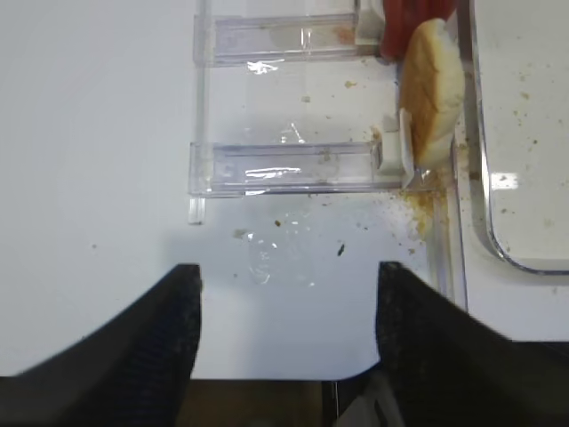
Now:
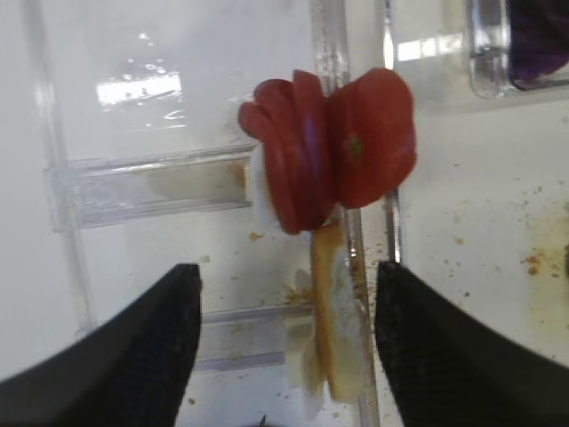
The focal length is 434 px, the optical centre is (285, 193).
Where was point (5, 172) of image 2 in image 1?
[160, 21]
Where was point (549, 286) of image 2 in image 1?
out of view
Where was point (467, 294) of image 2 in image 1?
[535, 142]
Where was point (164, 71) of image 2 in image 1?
out of view
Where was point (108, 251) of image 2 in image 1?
[228, 86]
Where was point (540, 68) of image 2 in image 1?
out of view
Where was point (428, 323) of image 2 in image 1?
on the gripper
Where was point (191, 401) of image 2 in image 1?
[277, 223]
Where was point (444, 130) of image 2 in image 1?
[510, 11]
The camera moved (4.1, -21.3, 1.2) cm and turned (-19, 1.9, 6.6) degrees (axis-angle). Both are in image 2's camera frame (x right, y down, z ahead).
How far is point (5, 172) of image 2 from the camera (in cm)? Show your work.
Match in image 1: (160, 21)
Lens distortion: small
With the camera's turn undone = (160, 21) rotated by (19, -1.9, -6.6) degrees = (82, -160)
Shift in y = -160 − 172 = -332 px
Pixels from centre = -160 − 193 = -353 px
Depth = (focal length × move down − pixels from centre × move ahead) ÷ shift = (434 × (-21.3) − (-353) × 1.2) ÷ (-332) = (-9244.2 − (-423.6)) ÷ (-332) = -8820.6 ÷ (-332) = 26.6 cm
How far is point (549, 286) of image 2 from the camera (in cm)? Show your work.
Match in image 1: out of view, so can't triangulate
Depth by eye ≈ 26.3 cm
